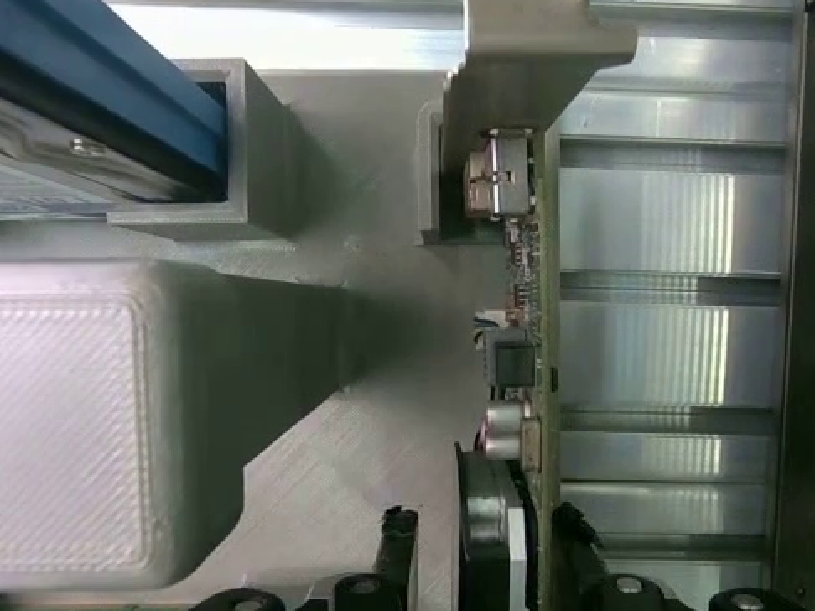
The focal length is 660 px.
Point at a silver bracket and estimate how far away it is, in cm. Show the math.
Location: (535, 44)
Opposite edges: (466, 52), (631, 59)
Size in the image = √((631 − 466)² + (59 − 52)²) = 165 px
Physical size ≈ 1.9 cm
Depth = focal length × physical size / size in the image = 660 × 1.9 / 165 = 7.6 cm
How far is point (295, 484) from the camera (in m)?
0.20
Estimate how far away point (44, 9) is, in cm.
8.7
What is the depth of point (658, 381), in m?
0.20
